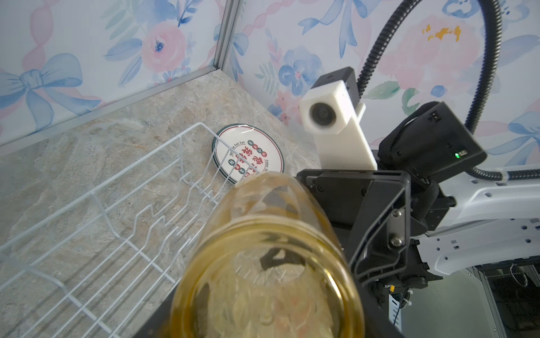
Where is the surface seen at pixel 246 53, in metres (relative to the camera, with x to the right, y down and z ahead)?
(-0.066, -0.393, 0.666)

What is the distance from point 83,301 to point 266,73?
0.694 metres

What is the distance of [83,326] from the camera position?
25.2 cm

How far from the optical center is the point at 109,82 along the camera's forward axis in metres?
0.422

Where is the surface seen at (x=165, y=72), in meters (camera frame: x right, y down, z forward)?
(-0.286, -0.269, 0.540)

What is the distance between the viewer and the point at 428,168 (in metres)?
0.162

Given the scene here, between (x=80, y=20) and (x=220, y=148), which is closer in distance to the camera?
(x=80, y=20)

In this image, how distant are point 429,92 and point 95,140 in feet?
2.593

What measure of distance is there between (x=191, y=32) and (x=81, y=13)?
26.8 cm

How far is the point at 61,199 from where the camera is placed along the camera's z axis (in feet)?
1.017

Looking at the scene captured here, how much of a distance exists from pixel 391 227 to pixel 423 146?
0.076m

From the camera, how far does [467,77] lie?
45.0cm

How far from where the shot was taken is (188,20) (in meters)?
0.503

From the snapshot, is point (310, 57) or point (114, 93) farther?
point (310, 57)

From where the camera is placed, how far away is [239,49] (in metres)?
0.669

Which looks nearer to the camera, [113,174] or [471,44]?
[113,174]

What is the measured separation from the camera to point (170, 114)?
0.488m

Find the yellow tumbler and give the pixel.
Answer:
[269, 263]
